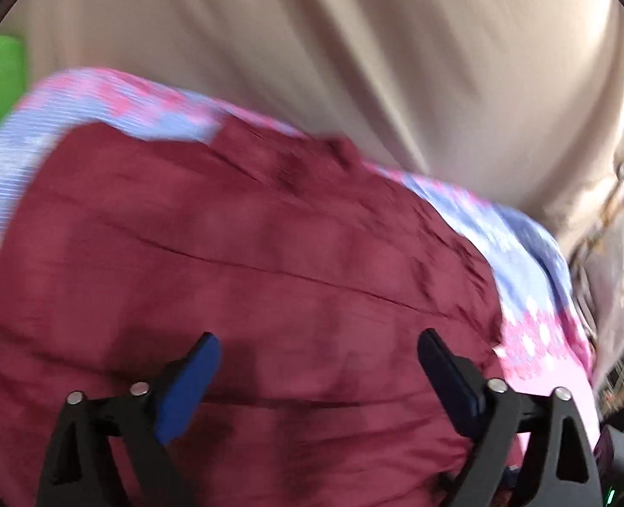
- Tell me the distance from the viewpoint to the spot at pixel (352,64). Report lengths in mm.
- Looks like 292 mm.
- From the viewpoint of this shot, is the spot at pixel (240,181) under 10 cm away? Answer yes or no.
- No
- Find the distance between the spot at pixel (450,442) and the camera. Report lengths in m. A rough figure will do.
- Roughly 0.15 m.
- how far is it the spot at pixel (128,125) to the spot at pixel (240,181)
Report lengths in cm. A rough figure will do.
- About 22 cm, straight-line.
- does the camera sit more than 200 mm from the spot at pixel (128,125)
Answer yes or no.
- Yes
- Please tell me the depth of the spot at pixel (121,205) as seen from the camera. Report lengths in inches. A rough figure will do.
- Depth: 7 in.
